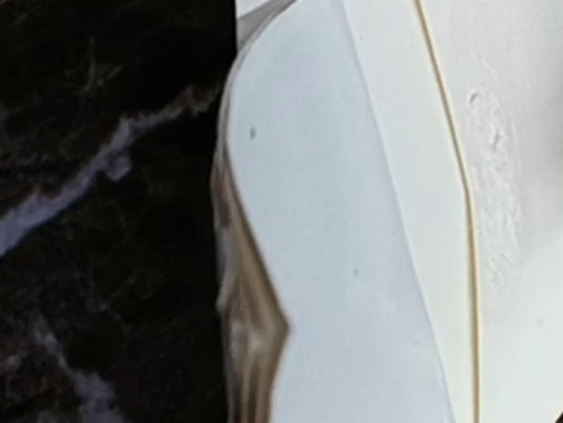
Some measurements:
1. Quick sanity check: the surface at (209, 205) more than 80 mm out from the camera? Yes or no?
yes
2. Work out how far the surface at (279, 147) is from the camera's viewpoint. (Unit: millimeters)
114 mm
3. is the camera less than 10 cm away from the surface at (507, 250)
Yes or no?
no
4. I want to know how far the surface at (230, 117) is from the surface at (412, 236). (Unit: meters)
0.059 m
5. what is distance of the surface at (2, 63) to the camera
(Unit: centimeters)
8.2 cm
